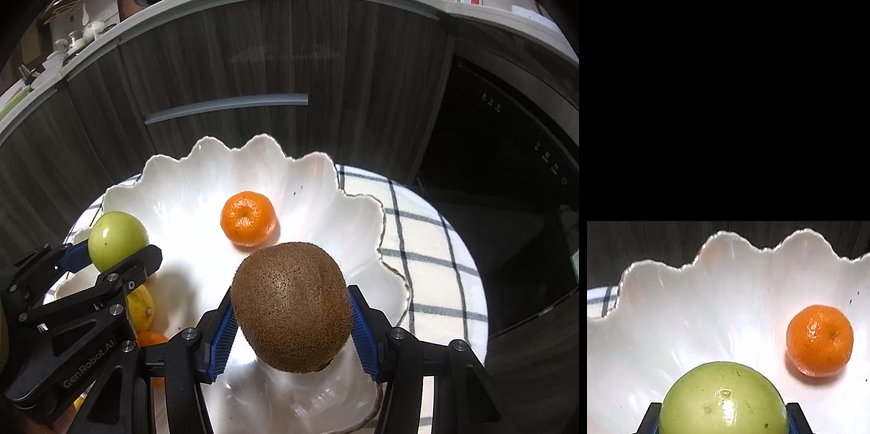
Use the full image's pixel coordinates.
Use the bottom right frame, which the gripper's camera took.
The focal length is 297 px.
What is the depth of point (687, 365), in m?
0.20
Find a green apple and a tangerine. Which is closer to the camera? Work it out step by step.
Green apple: pixel (723, 432), depth ≈ 8.4 cm
Tangerine: pixel (820, 341), depth ≈ 17.6 cm
Depths: 8.4 < 17.6
Answer: green apple
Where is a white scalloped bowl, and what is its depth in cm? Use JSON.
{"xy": [679, 316], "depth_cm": 19.7}
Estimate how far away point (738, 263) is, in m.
0.21
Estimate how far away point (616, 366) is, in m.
0.17
